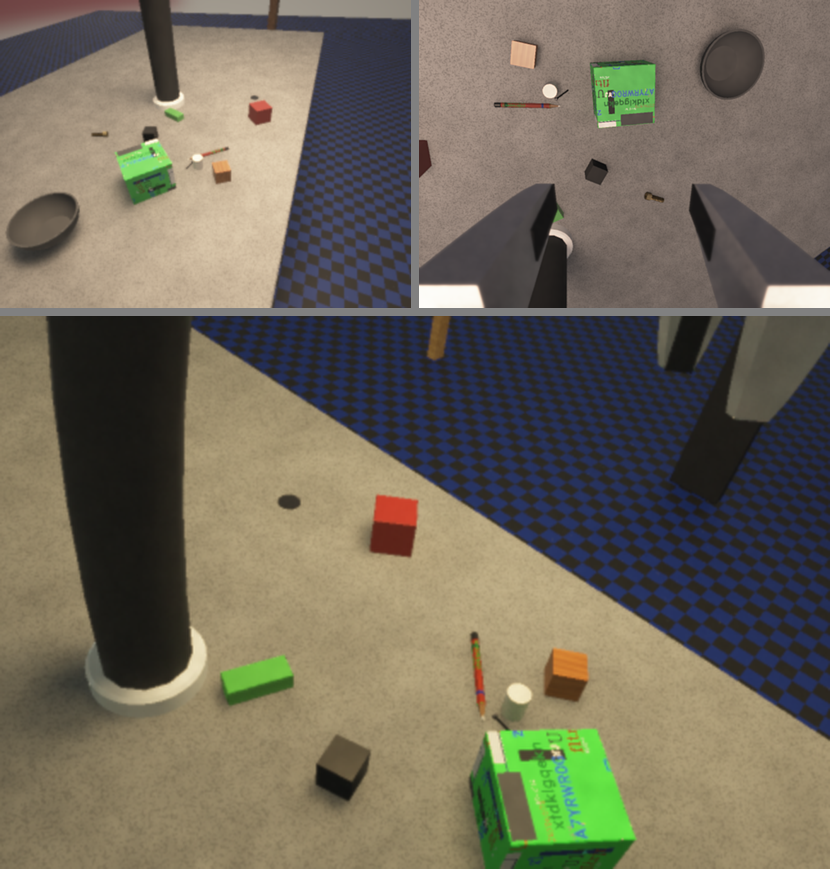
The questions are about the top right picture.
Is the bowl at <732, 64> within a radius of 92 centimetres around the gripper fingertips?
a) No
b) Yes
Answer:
b)
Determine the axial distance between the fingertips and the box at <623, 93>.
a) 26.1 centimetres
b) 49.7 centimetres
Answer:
a)
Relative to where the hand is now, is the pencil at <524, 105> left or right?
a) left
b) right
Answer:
a)
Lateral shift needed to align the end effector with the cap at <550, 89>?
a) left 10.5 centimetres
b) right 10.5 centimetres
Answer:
a)
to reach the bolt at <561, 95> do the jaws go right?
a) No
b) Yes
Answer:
a)
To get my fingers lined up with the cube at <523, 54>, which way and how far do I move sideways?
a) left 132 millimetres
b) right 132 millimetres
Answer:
a)
